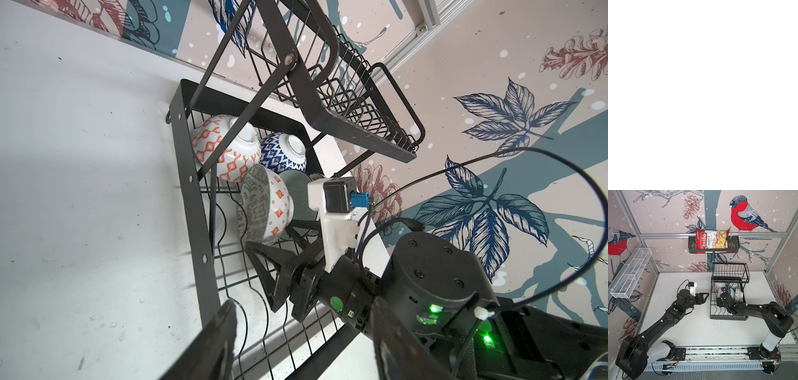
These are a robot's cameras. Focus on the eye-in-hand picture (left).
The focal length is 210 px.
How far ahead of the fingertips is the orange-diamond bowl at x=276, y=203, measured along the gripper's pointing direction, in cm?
18.3

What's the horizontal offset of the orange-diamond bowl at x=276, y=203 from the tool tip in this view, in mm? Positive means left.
35

